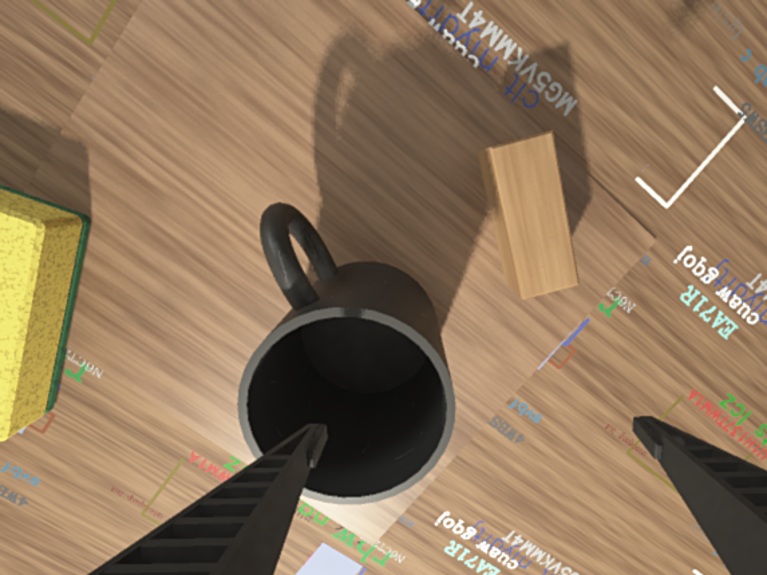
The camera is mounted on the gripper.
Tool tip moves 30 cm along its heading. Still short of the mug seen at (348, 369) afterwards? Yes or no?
No.

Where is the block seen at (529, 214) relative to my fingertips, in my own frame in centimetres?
Right: 2.7 cm; up: 5.3 cm; forward: 8.5 cm.

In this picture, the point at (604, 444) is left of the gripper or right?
Right.

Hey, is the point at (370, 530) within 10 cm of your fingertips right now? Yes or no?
No.

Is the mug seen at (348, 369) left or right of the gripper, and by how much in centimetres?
Left: 5.8 cm.

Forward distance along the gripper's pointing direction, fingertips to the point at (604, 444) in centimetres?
12.9 cm.

